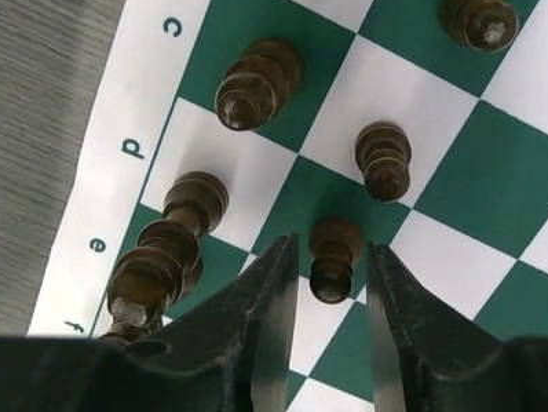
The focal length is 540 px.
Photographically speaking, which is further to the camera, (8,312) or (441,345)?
(8,312)

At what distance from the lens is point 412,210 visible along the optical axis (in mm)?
155

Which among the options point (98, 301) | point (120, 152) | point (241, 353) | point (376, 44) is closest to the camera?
point (241, 353)

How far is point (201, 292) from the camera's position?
17.9 cm

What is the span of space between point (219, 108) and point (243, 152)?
0.153ft

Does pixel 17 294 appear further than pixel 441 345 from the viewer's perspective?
Yes

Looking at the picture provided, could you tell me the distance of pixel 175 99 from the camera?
15.2cm

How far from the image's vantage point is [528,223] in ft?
0.493

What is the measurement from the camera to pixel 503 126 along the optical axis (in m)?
0.139

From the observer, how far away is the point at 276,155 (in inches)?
6.06

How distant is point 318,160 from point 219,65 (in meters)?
0.037

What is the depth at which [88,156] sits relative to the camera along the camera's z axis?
0.538 feet

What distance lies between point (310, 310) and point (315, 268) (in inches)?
1.49

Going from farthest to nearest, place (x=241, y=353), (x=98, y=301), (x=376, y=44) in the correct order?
(x=98, y=301)
(x=376, y=44)
(x=241, y=353)

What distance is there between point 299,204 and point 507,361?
123 millimetres

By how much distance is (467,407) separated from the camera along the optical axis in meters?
0.047

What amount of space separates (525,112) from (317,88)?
56 mm

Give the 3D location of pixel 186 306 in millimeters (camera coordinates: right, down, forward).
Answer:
(-28, 33, 183)

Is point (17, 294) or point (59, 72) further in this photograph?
point (17, 294)

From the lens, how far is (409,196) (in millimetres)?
153

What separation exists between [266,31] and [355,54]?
0.078ft

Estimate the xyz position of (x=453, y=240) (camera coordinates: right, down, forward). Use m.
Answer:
(0.054, 0.010, 0.157)

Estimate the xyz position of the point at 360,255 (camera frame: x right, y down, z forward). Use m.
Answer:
(0.025, 0.015, 0.157)
